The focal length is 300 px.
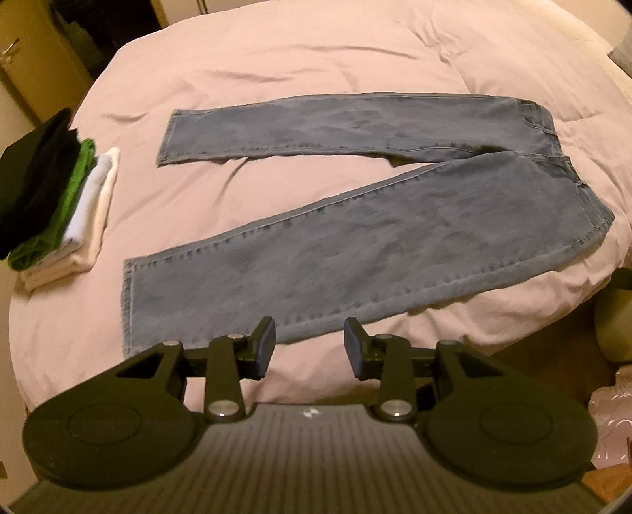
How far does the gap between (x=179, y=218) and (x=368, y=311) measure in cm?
33.7

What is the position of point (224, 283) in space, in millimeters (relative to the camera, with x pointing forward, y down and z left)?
(392, 36, 120)

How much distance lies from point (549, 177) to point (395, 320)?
43.9cm

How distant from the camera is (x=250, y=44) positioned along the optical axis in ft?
2.324

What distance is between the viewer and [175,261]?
405 millimetres

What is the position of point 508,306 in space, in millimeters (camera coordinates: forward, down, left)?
(366, 75, -294)

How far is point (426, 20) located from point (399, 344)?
1.052 meters

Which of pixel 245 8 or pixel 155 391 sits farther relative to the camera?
pixel 245 8

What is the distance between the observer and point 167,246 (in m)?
0.437

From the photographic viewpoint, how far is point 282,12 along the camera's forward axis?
0.812 m

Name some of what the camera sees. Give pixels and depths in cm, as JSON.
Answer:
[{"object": "jeans", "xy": [356, 237], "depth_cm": 40.3}, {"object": "bed", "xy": [316, 59], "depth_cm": 64.0}]

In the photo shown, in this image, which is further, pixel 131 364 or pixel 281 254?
pixel 281 254

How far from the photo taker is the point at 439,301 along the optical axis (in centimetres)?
36.7

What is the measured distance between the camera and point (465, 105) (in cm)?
54.0

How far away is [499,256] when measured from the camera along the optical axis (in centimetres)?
38.1

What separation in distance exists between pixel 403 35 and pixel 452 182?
2.041 ft

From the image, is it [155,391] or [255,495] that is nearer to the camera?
[255,495]

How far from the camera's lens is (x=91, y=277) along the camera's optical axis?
0.420 metres
